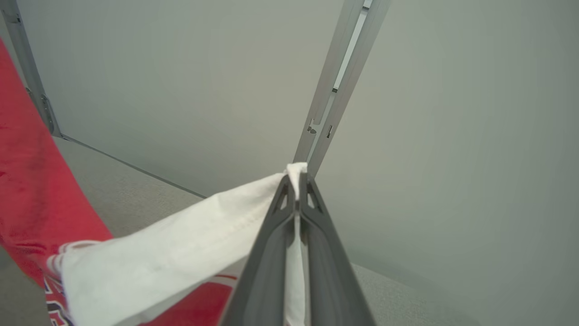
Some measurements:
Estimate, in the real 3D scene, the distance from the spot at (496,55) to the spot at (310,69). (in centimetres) 29.4 centimeters.
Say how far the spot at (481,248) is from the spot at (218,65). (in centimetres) 70.3 centimeters.
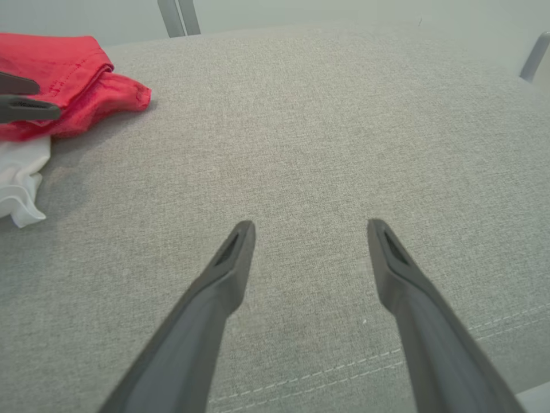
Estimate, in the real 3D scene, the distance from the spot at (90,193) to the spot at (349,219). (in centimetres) 18.4 centimeters.
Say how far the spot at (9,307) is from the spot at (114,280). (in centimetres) 6.2 centimeters.
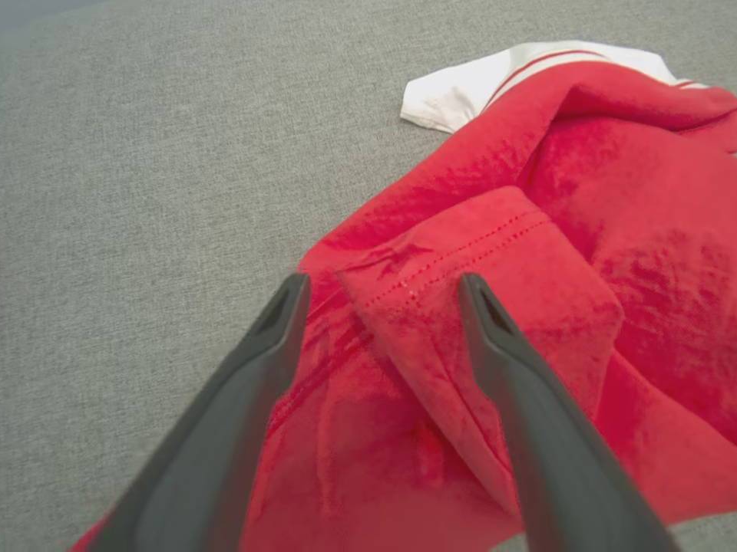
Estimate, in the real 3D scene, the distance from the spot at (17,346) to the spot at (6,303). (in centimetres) 2.4 centimeters.
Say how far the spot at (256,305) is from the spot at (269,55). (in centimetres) 15.3 centimeters.
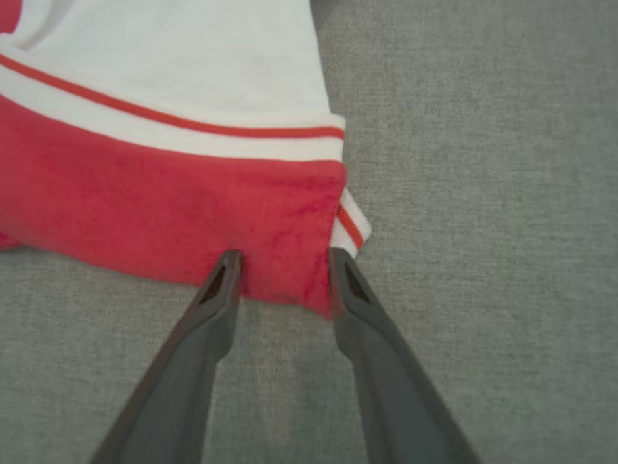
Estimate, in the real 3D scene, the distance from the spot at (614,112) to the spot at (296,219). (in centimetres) 13.1 centimeters.
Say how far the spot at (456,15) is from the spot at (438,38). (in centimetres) 1.6 centimeters.
